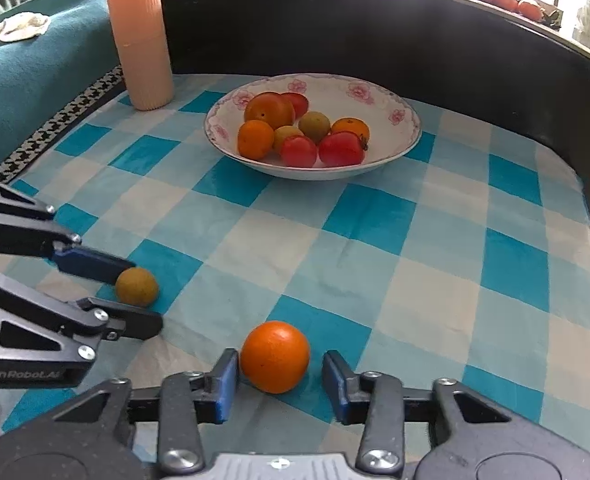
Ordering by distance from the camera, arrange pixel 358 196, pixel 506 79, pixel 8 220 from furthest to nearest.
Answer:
pixel 506 79 > pixel 358 196 > pixel 8 220

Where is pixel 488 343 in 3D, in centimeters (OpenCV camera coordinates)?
(11.4, 5.7, 16.9)

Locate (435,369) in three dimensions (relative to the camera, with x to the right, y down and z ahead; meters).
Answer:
(0.076, 0.067, 0.162)

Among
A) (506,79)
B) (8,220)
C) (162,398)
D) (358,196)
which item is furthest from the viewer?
(506,79)

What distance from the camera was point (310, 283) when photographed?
0.202m

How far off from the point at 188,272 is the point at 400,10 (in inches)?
12.42

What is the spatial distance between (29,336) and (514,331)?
9.66 inches

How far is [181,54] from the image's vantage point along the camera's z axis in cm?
42.8

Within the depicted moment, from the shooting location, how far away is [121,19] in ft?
0.919

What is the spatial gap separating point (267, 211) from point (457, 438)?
206mm

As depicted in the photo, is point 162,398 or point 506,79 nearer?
point 162,398

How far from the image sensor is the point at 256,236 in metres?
0.229

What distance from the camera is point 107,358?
16.8cm

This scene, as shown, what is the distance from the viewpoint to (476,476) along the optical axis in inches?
1.74

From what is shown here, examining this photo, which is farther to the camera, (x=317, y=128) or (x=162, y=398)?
(x=317, y=128)

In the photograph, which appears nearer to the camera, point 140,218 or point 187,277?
point 187,277

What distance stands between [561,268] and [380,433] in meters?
0.232

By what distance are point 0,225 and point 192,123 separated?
0.833 ft

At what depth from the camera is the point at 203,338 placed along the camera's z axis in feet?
0.586

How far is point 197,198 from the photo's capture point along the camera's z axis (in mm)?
258

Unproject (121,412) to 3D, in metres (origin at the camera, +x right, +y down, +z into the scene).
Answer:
(-0.041, 0.040, 0.065)

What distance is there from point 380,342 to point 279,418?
0.067 metres

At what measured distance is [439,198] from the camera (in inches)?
9.92
